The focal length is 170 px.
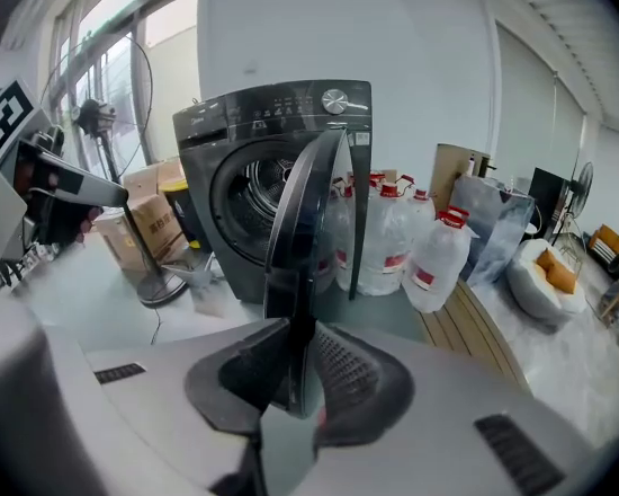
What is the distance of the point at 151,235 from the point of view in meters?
1.04

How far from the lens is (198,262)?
1179 mm

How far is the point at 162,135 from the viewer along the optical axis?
118.9 centimetres

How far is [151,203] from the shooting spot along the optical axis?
3.284 ft

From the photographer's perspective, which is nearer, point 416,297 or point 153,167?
point 416,297

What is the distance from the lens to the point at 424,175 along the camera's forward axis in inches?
46.25

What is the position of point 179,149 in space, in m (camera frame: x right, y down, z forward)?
(-0.428, -0.315, 0.417)

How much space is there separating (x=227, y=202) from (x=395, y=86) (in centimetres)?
133.1

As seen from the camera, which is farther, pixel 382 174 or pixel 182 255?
pixel 182 255

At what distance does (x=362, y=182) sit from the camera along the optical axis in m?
0.48

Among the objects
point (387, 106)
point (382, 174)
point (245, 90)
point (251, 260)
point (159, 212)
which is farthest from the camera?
point (159, 212)

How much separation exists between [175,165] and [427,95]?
216.1 cm

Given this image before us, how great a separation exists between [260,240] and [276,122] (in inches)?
17.83

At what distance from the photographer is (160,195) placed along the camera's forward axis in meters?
1.08

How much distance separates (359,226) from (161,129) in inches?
83.02

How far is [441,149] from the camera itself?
40.41 inches

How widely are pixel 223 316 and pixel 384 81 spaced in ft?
5.84

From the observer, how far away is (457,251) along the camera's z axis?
62.0cm

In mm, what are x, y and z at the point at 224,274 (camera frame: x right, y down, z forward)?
(-403, 131, 757)

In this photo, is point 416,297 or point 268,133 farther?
point 416,297

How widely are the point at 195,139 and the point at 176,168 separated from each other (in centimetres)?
123.8

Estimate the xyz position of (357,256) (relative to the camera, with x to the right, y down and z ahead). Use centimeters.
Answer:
(18.7, 3.4, 65.3)

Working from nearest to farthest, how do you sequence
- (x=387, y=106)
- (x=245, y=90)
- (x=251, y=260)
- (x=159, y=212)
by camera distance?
(x=245, y=90) < (x=251, y=260) < (x=387, y=106) < (x=159, y=212)
